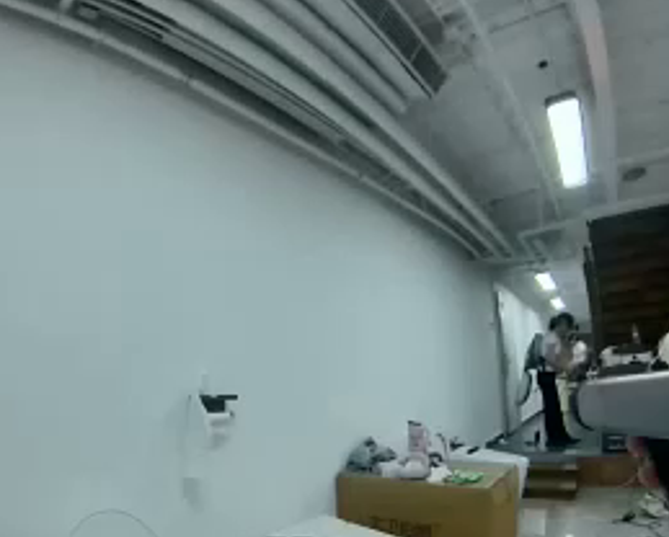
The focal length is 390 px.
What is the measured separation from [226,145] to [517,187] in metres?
2.972

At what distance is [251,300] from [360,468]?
1.097m

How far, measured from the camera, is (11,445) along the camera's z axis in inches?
32.66

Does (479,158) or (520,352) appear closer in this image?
(479,158)

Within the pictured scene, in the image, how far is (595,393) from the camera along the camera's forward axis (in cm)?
16.7

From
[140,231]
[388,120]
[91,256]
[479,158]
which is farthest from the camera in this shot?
[479,158]

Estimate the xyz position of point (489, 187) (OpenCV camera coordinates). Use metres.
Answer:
(1.505, -0.819, 3.801)

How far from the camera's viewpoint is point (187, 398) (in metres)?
1.353

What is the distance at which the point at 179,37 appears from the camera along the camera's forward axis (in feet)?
5.304

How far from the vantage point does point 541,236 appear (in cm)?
443.2

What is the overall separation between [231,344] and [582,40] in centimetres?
244.2

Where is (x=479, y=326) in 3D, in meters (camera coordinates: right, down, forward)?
(1.663, 0.624, 4.362)

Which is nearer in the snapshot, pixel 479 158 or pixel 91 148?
pixel 91 148

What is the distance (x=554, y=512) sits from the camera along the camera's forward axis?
8.656 feet

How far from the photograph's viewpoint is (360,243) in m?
2.634

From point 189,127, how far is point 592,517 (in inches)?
146.61

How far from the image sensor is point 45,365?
0.986 m

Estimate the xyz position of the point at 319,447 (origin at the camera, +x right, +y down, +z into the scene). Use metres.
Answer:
(-0.067, 0.916, 1.854)

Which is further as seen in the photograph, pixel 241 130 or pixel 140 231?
pixel 241 130

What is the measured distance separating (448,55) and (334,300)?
5.287 ft

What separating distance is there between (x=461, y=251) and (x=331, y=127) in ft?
8.339

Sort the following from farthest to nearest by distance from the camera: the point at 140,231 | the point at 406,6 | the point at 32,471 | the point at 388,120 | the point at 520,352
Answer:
the point at 520,352 → the point at 388,120 → the point at 406,6 → the point at 140,231 → the point at 32,471

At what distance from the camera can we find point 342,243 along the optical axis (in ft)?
8.032
